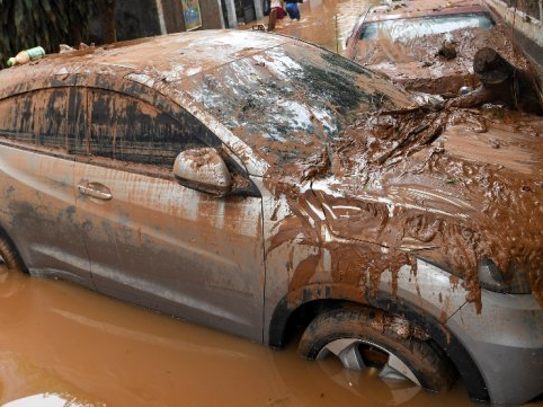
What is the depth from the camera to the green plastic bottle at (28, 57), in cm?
495.3
